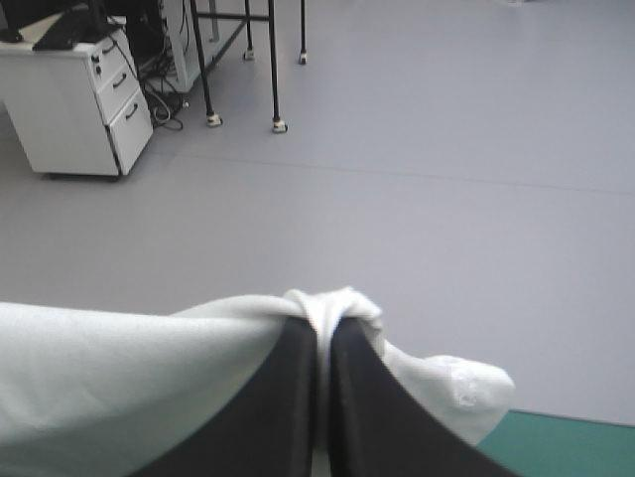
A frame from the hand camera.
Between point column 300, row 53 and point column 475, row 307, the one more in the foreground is point column 475, row 307.
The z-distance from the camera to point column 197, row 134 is 2.48 meters.
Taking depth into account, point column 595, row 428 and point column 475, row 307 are 1.13 meters apart.
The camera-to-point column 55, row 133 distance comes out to 2.01 meters.
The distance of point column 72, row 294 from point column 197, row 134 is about 1.09 meters.
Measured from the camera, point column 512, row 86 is 2.89 meters away.
